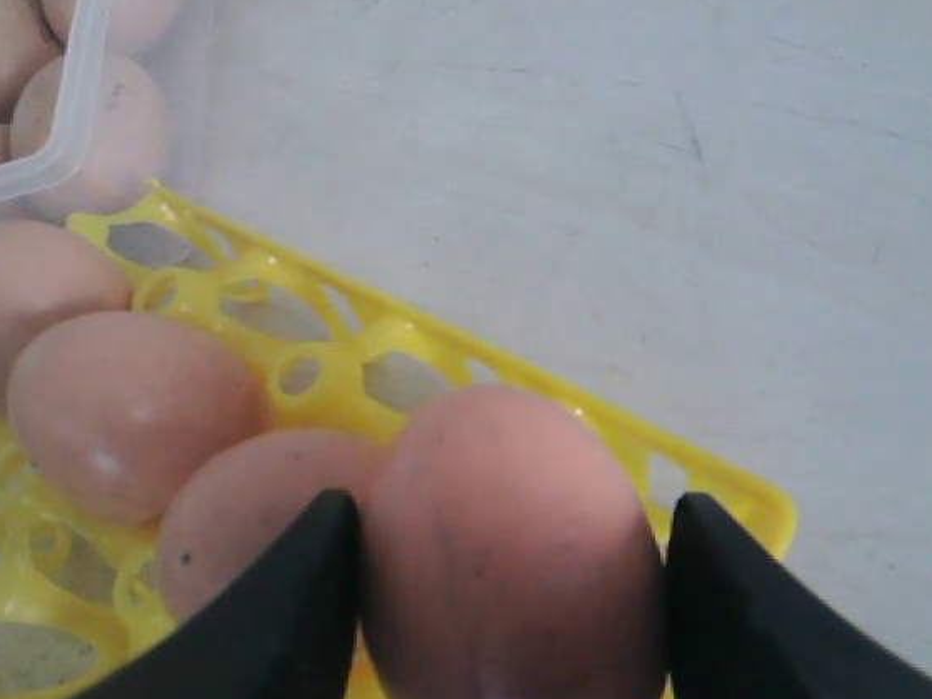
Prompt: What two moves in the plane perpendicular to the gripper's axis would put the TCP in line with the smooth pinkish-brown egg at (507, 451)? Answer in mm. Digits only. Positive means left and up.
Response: [1, 18]

